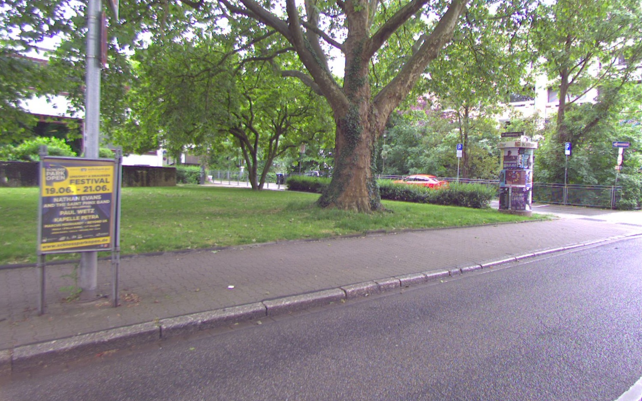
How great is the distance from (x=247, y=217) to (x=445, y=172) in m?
27.5

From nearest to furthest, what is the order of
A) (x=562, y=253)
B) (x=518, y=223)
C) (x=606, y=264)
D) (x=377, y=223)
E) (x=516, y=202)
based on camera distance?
(x=606, y=264)
(x=562, y=253)
(x=377, y=223)
(x=518, y=223)
(x=516, y=202)

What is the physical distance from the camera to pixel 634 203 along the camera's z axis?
2188cm

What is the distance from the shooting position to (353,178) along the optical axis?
12.2 m

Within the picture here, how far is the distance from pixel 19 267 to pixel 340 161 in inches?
316

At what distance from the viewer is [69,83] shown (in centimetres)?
1496

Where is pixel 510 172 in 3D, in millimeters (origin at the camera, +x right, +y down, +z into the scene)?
(7300, -1040, 15988)

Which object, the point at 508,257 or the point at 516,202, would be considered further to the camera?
the point at 516,202

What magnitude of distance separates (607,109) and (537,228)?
50.9 feet

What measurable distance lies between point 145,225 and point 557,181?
2368 cm

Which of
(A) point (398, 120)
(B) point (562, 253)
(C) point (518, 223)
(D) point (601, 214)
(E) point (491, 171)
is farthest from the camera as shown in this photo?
(A) point (398, 120)

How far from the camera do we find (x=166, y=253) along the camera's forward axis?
7254 mm

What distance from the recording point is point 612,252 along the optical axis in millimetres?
9220

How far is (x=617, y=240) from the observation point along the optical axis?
36.4 feet

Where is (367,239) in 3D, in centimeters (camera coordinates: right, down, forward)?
(100, 82, 922)

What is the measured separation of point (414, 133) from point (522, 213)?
19770 millimetres

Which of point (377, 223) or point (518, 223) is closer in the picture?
point (377, 223)

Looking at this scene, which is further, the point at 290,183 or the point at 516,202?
the point at 290,183

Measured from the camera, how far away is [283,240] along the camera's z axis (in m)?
8.57

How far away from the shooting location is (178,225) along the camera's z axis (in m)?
9.45

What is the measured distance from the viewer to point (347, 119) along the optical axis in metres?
11.8

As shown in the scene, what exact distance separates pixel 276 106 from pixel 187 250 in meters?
22.2

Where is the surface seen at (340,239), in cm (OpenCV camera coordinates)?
(41, 80, 911)
